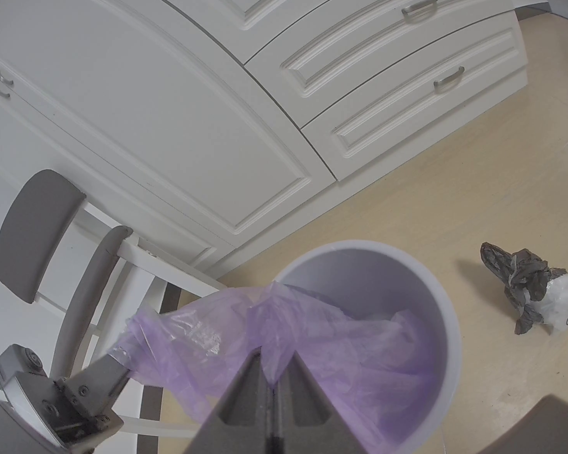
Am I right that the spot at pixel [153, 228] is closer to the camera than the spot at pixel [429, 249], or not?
no
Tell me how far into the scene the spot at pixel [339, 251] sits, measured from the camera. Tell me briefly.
0.223 m or so.
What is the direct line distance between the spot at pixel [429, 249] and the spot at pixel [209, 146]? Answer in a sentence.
That's roughly 0.533 m.
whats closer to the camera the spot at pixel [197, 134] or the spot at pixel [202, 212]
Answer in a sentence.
The spot at pixel [197, 134] sits closer.
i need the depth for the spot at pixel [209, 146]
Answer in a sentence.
That's 0.439 m.
